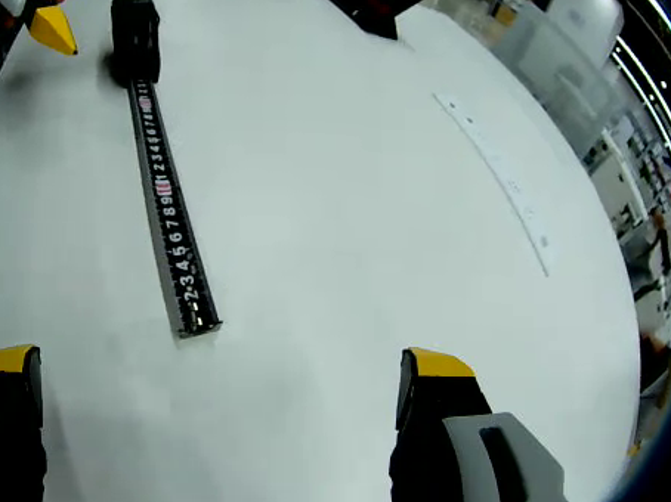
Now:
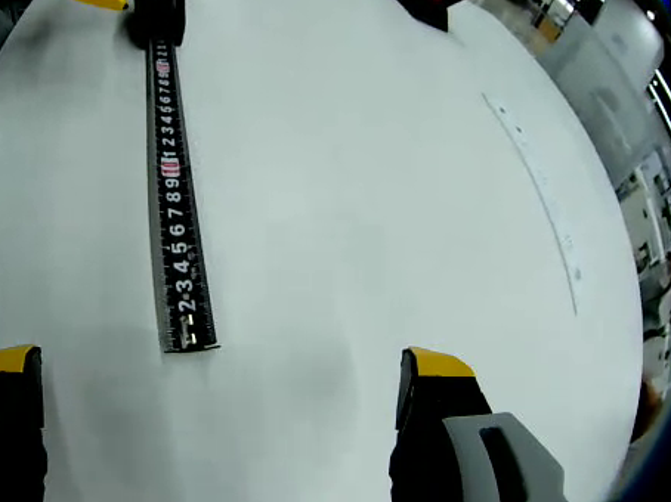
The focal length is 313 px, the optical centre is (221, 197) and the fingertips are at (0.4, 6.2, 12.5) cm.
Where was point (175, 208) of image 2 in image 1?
[171, 220]
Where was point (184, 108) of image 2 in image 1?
[168, 138]
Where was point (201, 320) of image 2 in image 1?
[205, 306]
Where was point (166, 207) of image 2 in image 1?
[164, 219]
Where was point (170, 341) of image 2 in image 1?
[182, 325]
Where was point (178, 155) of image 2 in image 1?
[168, 178]
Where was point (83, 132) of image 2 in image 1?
[81, 165]
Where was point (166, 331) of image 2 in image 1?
[177, 317]
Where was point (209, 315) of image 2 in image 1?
[210, 301]
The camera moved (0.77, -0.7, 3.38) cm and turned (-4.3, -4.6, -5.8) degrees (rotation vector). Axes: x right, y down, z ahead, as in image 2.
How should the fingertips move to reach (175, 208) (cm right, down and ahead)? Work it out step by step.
Same point in image 1: (171, 220)
Lens distortion: small
With the camera's turn undone = (171, 220) rotated by (4.3, 4.6, 5.8) degrees = (196, 193)
Shift in x = 196 - 175 = 21 px
Pixels from centre = 196 - 221 = -25 px
Depth = (focal length × move right - pixels from centre × move ahead) / shift = (313 × 0.77 - (-25) × 3.38) / 21 = (241.01 - (-84.5)) / 21 = 325.51 / 21 = 15.5 cm
Right of the camera = (x - centre x) × depth / focal length = (175 - 221) × 15.5 / 313 = -2.3 cm
Down from the camera = (y - centre y) × depth / focal length = (208 - 197) × 15.5 / 313 = 0.5 cm
From the fingertips = (right, down, depth) - fingertips = (-2.3, 0.5, 15.5) - (0.4, 6.2, 12.5) = (-2.7, -5.7, 3.0) cm
Between the fingers? no
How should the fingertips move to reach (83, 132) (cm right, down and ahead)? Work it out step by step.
Same point in image 1: (81, 165)
Lens distortion: small
With the camera's turn undone = (81, 165) rotated by (4.3, 4.6, 5.8) degrees = (114, 130)
Shift in x = 114 - 83 = 31 px
Pixels from centre = 114 - 221 = -107 px
Depth = (focal length × move right - pixels from centre × move ahead) / shift = (313 × 0.77 - (-107) × 3.38) / 31 = (241.01 - (-361.66)) / 31 = 602.67 / 31 = 19.4 cm
Right of the camera ≈ -9.4 cm
Down from the camera ≈ -4.4 cm
From the fingertips = (right, down, depth) - fingertips = (-9.4, -4.4, 19.4) - (0.4, 6.2, 12.5) = (-9.8, -10.6, 6.9) cm
Between the fingers? no
